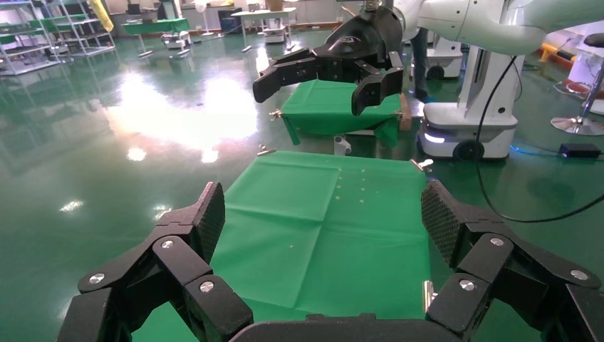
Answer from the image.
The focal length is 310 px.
Estimate how far from the lens the point at (x=495, y=167) is. Use feet. Number only.
6.2
Need to know the nearer one: the point at (x=45, y=149) or the point at (x=93, y=193).
point at (x=93, y=193)
Which has the lower depth value, the point at (x=120, y=89) or the point at (x=270, y=41)?
point at (x=120, y=89)
Checking: how far is the point at (x=209, y=134) from my camera right now? Use feet. Number only.
8.6
Does the gap between the lens and the point at (x=33, y=59) exceed 8.6 feet? True or false?
True
